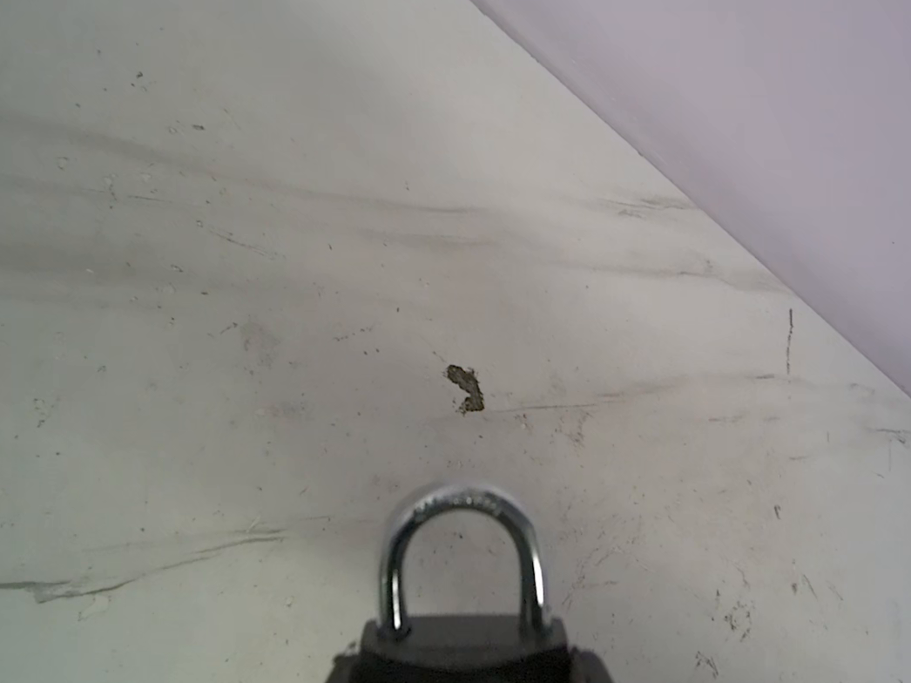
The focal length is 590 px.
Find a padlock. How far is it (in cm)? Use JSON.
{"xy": [459, 677], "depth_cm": 8.5}
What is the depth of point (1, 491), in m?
0.229
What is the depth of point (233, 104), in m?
0.326
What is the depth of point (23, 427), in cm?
23.8
